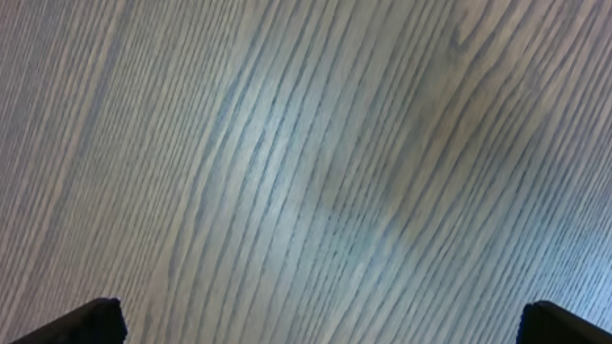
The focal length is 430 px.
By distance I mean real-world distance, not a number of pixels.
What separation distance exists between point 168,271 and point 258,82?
143 millimetres

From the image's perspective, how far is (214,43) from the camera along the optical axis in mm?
277

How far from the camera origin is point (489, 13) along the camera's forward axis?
250 millimetres

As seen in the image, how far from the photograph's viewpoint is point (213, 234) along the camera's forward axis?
290mm

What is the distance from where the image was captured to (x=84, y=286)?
0.308 metres

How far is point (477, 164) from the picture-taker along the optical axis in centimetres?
26.0

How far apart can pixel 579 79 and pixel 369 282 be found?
0.179m

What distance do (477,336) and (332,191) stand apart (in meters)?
0.132

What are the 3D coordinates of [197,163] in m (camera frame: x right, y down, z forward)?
(-0.072, -0.006, 0.287)

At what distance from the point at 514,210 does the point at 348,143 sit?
0.364 ft

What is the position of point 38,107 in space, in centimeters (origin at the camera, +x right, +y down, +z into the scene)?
(-18.6, -4.5, 30.1)

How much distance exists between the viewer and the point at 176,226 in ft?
0.963

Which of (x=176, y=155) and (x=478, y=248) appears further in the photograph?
(x=176, y=155)

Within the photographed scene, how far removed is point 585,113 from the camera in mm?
248

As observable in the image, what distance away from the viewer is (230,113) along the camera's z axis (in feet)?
0.919

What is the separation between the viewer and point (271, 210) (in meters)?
0.283

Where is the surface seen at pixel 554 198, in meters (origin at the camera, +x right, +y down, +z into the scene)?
(0.153, 0.017, 0.255)

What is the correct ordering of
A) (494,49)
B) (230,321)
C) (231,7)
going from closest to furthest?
1. (494,49)
2. (231,7)
3. (230,321)

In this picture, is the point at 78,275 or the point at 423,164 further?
the point at 78,275

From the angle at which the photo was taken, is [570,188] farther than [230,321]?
No

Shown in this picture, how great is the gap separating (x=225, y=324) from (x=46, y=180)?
16.2 cm

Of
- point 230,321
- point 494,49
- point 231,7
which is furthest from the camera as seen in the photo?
point 230,321

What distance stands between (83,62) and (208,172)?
11.5cm
